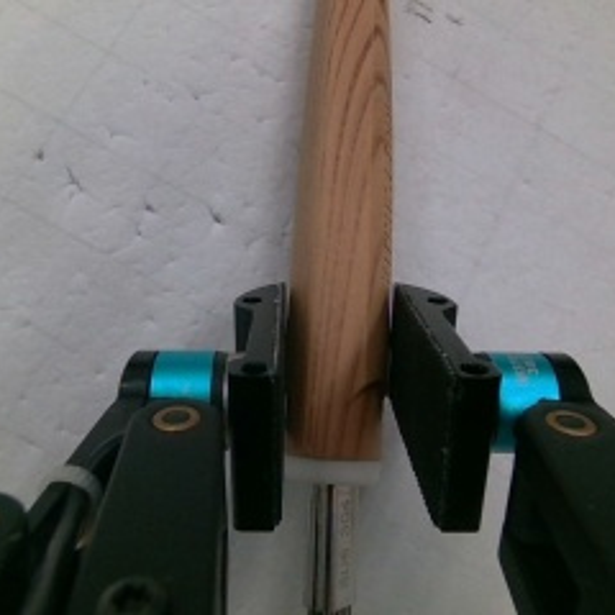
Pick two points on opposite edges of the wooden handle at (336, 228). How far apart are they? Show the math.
Actual size: about 1.6 cm
Endpoints: (296, 227), (390, 231)
Apparent size = sqrt((390 - 296)^2 + (231 - 227)^2) = 94 px
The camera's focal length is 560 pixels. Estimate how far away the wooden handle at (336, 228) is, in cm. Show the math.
Distance = focal length * actual size / apparent size = 560 * 1.6 / 94 = 9.5 cm
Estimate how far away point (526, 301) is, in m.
0.13
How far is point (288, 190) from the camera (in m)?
0.12
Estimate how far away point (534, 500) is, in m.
0.07
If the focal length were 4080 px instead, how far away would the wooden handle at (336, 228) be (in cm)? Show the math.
Distance = focal length * actual size / apparent size = 4080 * 1.6 / 94 = 69.4 cm
